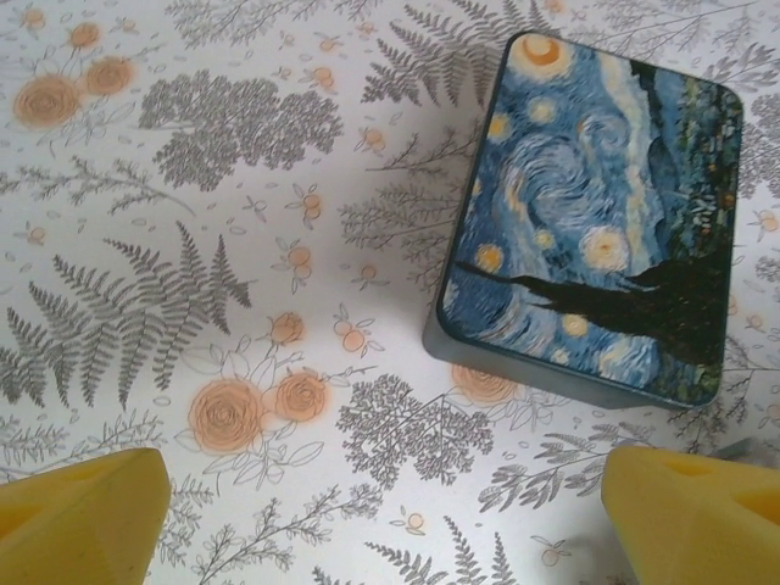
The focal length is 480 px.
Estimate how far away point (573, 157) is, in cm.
22.9
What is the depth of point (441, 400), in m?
0.268
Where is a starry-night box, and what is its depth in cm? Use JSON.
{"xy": [603, 207], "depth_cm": 22.3}
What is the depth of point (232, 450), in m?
0.254
